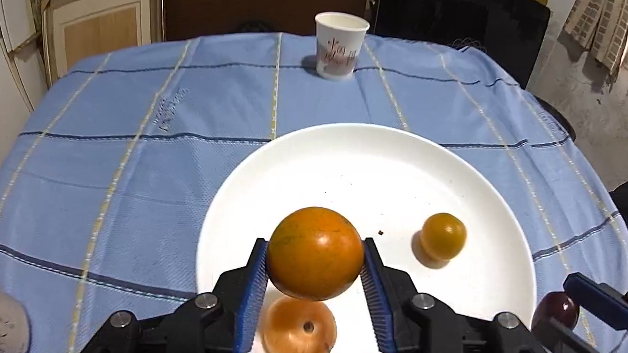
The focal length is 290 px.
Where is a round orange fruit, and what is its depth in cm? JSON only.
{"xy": [316, 252], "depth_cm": 9.7}
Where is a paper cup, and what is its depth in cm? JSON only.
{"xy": [340, 33], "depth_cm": 33.1}
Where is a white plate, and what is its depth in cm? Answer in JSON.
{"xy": [384, 178], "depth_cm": 25.8}
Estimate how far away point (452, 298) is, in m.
0.190
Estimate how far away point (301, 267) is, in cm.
9.7
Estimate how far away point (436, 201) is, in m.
0.248
